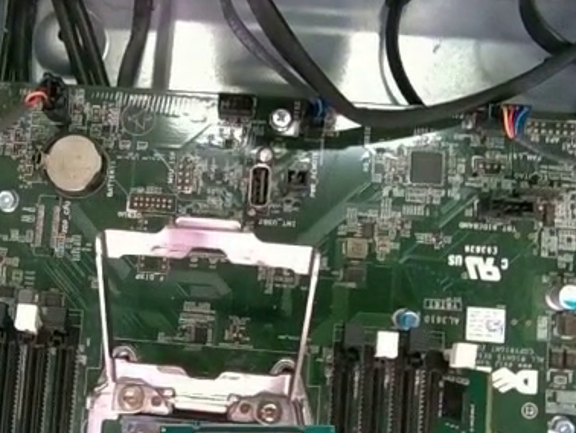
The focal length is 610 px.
Out of the spot at pixel (x=505, y=223) and the spot at pixel (x=384, y=340), closest to the camera is the spot at pixel (x=384, y=340).
Measured from the camera, the spot at pixel (x=17, y=160) is 20.8 centimeters away.
The camera depth at the spot at pixel (x=343, y=217) is 21.5 centimeters.
The z-distance from the camera to the spot at pixel (x=20, y=270) is 20.2 centimeters.
The spot at pixel (x=256, y=325) sits 20.6 centimeters from the camera.
The spot at pixel (x=346, y=275) lies at roughly 21.1 centimeters from the camera.
